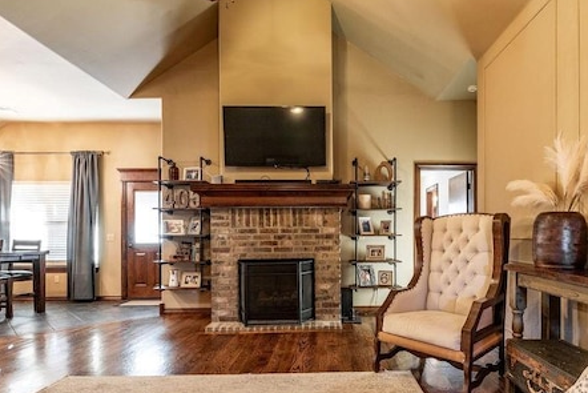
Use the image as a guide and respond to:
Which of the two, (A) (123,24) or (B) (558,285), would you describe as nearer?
(B) (558,285)

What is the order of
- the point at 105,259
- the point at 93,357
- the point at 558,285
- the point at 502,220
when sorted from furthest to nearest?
the point at 105,259 → the point at 93,357 → the point at 502,220 → the point at 558,285

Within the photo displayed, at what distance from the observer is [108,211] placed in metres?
6.73

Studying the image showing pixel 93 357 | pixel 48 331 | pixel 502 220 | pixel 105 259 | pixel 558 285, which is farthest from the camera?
pixel 105 259

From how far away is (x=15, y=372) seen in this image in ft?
9.79

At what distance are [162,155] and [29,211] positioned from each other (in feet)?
10.7

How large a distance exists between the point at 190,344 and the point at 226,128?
8.07 ft

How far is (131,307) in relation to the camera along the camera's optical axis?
5776 millimetres

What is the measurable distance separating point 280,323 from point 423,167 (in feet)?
9.19

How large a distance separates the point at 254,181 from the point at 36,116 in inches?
168

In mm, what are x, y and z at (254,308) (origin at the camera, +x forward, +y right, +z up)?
(4208, -420, -1259)

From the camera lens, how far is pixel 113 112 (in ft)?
20.7

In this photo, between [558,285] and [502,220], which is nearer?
[558,285]

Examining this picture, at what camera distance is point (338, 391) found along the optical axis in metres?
2.29

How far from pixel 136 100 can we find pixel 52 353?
349 centimetres

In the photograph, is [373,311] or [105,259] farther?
[105,259]

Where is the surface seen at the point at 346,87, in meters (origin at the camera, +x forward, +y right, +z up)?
(5.28, 0.75, 1.47)

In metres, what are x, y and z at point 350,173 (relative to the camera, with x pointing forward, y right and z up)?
(5.11, 0.79, 0.29)

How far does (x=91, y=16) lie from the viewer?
4.14 meters

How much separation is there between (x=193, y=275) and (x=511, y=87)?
13.7ft

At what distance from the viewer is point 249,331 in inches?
160

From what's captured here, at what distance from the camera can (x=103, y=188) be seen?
6765 millimetres

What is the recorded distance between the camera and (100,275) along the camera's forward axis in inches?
260
